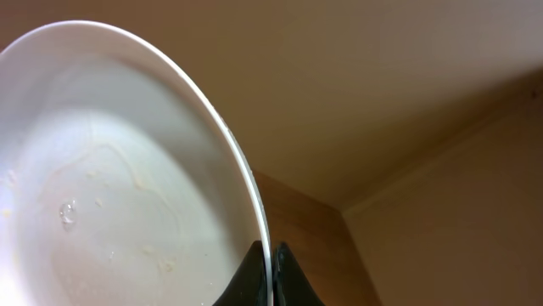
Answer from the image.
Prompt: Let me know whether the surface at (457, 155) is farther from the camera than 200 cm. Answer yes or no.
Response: No

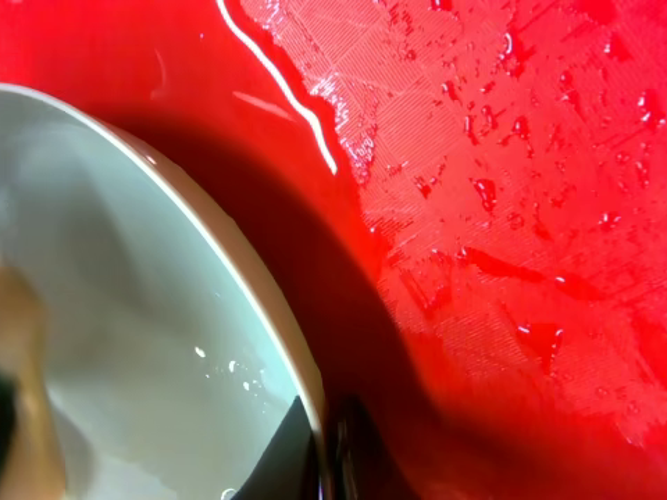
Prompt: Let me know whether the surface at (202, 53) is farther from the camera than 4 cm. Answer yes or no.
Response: Yes

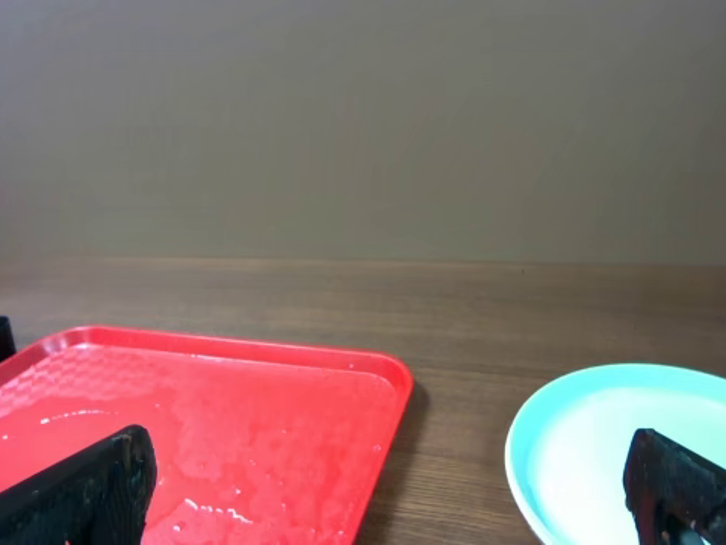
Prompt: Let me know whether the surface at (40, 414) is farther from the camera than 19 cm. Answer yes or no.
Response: Yes

